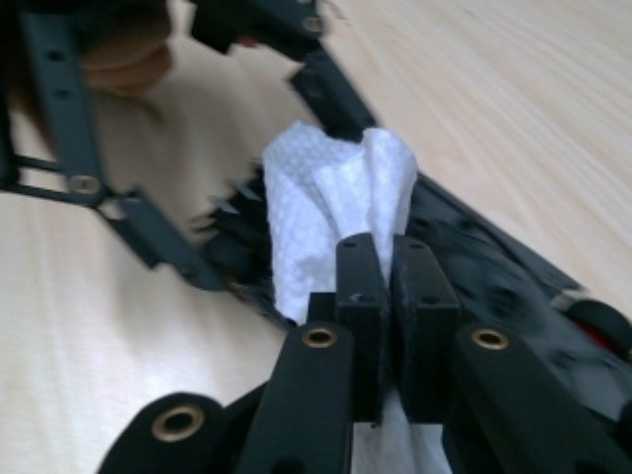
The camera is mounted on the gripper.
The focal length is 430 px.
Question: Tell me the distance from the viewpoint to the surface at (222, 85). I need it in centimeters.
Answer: 22.7

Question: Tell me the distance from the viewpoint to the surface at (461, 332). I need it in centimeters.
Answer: 6.8

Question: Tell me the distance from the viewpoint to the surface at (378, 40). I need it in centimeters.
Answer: 25.5

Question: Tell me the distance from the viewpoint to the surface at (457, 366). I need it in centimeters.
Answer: 6.5

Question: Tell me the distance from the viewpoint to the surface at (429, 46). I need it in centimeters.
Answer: 25.1

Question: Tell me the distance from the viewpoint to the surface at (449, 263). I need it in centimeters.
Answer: 9.8

